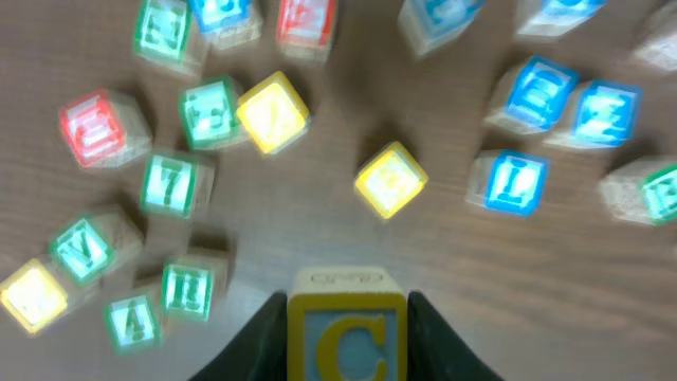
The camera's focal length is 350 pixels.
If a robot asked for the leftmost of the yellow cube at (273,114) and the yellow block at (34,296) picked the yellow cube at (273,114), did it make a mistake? Yes.
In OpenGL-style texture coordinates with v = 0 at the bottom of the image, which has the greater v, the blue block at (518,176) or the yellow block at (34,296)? The blue block.
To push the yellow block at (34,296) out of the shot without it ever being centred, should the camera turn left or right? Right.
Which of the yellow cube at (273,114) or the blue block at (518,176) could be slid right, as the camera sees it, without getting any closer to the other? The blue block.
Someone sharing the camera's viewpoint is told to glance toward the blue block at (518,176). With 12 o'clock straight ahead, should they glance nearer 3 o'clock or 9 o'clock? 3 o'clock.
